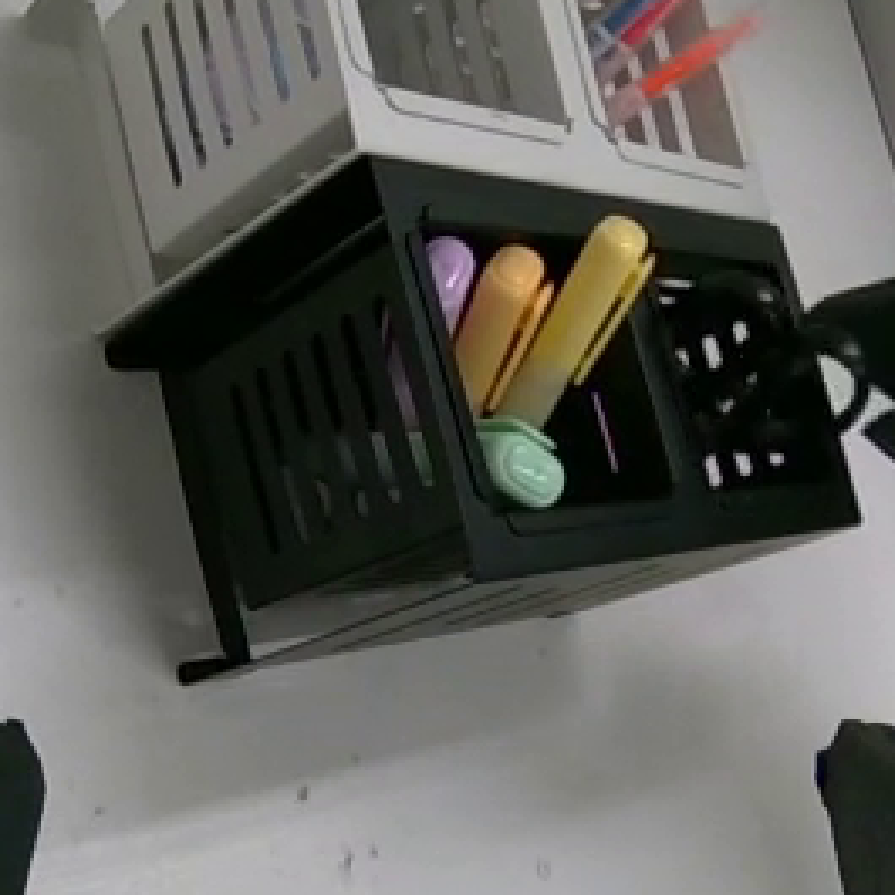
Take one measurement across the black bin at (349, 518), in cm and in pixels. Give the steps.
Real span ≈ 20.7 cm
Edges: (177, 452), (796, 309)
Span in pixels = √((796 - 177)² + (452 - 309)²) = 635 px
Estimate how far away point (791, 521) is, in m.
0.408
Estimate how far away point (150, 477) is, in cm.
40.3
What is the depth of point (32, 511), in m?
0.374
